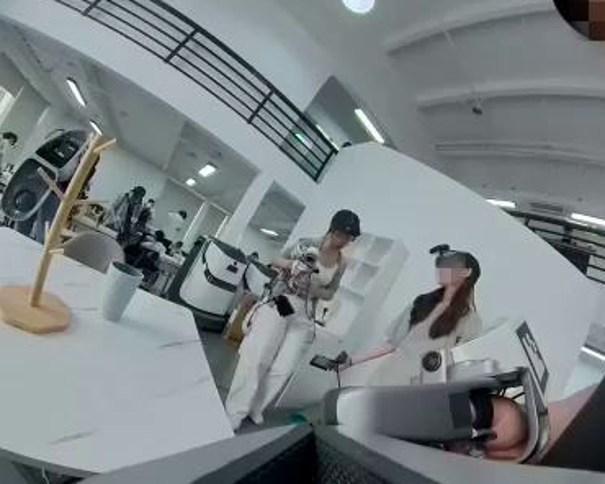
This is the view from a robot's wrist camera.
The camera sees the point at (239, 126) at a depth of 376 centimeters.
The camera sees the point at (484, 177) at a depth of 492 centimeters.
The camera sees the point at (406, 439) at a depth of 8 centimeters.
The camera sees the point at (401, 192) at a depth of 289 centimeters.
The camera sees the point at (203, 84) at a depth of 342 centimeters.
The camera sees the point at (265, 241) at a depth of 491 centimeters.
